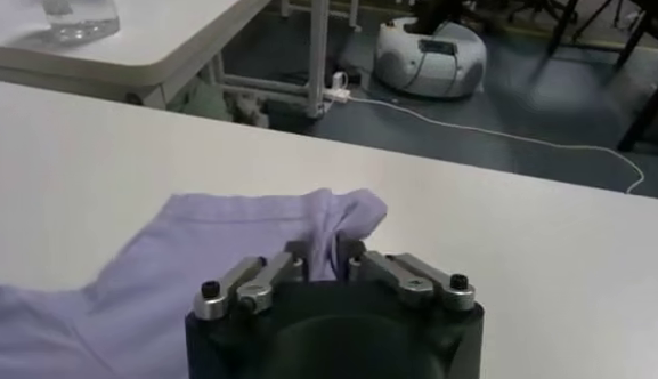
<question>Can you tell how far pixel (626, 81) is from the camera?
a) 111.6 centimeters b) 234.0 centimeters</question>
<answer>b) 234.0 centimeters</answer>
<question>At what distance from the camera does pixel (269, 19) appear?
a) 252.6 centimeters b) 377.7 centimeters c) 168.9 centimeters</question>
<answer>a) 252.6 centimeters</answer>
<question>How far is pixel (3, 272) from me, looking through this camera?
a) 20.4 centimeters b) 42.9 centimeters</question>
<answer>a) 20.4 centimeters</answer>
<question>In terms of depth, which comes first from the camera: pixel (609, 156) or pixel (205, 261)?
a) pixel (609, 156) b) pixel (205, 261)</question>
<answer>b) pixel (205, 261)</answer>
